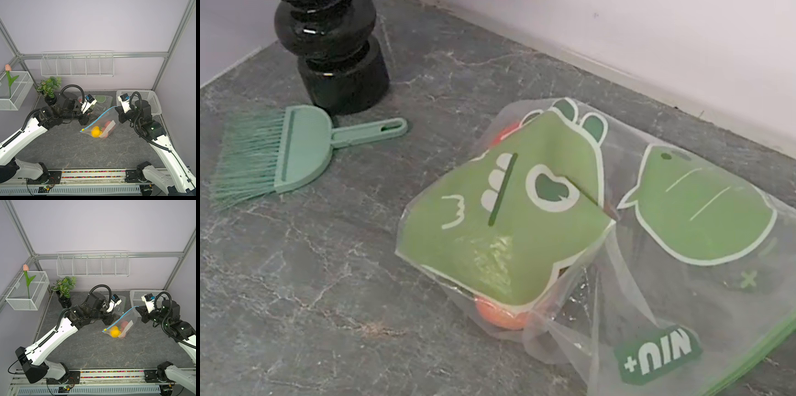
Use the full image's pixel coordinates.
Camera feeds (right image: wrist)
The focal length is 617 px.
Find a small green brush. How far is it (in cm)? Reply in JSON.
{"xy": [276, 151], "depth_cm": 64.5}
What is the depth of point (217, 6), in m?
0.750
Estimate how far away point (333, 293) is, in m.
0.530
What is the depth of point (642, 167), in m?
0.469
